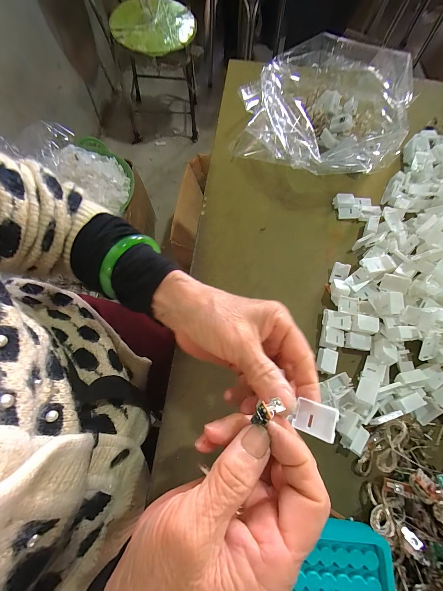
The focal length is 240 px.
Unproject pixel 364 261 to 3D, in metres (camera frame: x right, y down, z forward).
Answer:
(0.169, -0.041, 0.283)

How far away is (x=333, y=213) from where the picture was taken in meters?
0.345

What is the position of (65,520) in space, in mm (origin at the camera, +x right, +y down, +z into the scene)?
(-113, 163, 173)

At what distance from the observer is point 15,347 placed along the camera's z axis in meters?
0.157

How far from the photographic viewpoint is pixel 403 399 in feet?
0.773

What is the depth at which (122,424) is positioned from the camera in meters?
0.266

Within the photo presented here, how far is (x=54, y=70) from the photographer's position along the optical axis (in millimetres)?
1013

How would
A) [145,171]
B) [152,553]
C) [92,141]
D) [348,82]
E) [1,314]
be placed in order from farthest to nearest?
1. [145,171]
2. [92,141]
3. [348,82]
4. [1,314]
5. [152,553]

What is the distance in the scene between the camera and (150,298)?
0.720 feet

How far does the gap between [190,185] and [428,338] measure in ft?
2.821

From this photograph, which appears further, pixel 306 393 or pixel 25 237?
pixel 25 237

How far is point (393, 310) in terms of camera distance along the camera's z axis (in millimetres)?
264

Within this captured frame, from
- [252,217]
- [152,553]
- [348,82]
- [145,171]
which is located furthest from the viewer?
[145,171]

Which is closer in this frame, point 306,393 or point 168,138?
point 306,393

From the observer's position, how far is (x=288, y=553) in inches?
4.17

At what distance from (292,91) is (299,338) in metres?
0.443

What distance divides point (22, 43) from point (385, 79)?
129.7cm

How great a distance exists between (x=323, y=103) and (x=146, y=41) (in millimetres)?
936

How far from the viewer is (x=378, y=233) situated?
1.024 ft

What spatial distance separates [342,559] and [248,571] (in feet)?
0.479

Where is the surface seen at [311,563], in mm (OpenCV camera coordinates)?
(70, 208, 186)

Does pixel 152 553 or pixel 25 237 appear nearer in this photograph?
pixel 152 553

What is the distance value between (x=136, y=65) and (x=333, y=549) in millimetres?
1996
